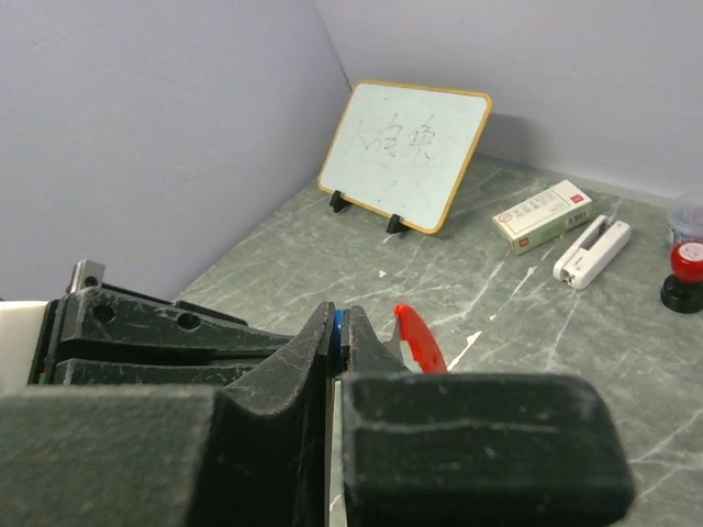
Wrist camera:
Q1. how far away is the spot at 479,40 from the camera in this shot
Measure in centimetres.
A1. About 60.6cm.

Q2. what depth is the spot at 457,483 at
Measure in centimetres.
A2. 3.0cm from the camera.

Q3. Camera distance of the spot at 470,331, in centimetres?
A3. Depth: 52.3cm.

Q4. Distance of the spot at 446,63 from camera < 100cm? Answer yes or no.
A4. Yes.

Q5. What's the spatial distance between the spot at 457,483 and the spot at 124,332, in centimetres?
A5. About 17.1cm, straight-line.

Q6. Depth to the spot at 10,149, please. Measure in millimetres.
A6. It's about 585mm away.

